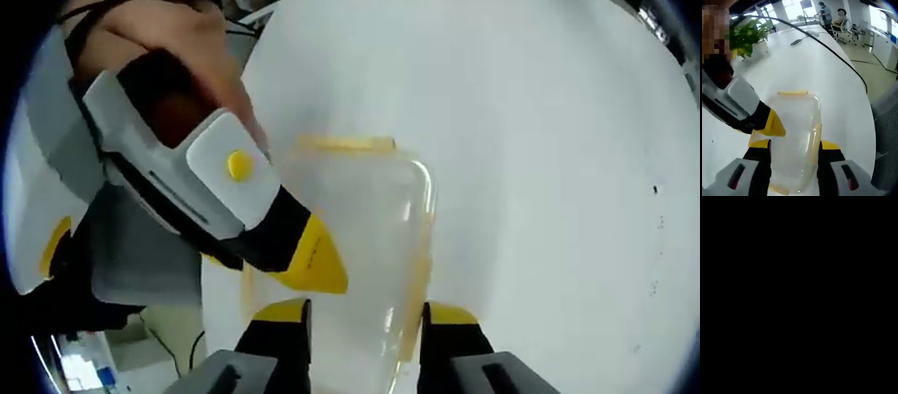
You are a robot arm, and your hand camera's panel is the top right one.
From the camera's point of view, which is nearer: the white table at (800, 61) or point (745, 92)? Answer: It looks like point (745, 92) is nearer.
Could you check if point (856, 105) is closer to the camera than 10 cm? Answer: No.
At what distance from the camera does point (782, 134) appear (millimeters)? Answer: About 104 mm from the camera.
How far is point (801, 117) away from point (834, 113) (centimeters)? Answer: Roughly 8 cm in a straight line.
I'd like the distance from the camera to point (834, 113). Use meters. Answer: I'd estimate 0.20 m.
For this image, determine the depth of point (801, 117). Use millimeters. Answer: 212 mm from the camera.
